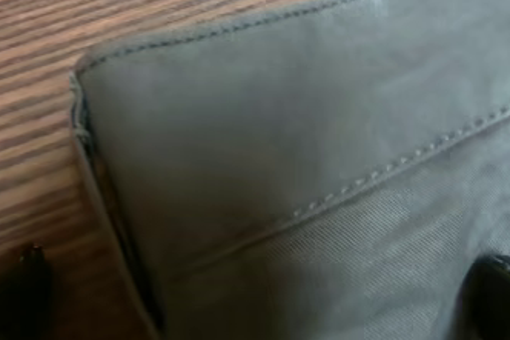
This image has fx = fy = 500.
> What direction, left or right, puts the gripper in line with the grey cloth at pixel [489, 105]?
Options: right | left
right
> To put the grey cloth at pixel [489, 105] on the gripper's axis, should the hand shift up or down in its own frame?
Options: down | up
up
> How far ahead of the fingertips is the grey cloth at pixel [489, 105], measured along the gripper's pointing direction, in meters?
0.023 m
